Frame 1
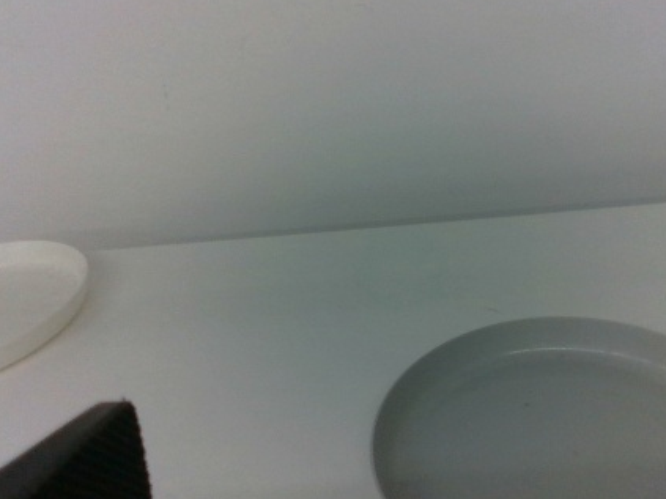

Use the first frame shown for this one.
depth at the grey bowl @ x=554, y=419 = 37.2cm
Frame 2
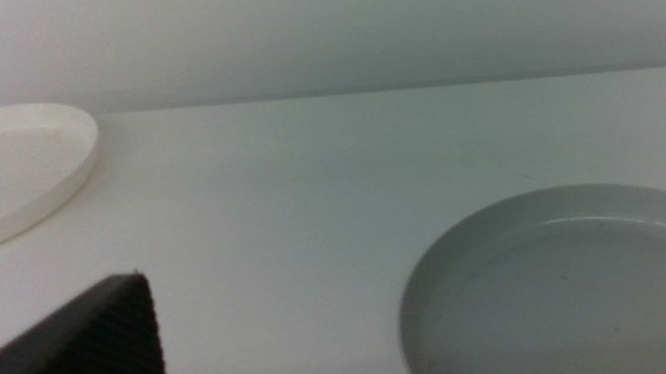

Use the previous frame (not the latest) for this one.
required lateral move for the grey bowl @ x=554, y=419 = right
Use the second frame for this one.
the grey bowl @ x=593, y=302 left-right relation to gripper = right
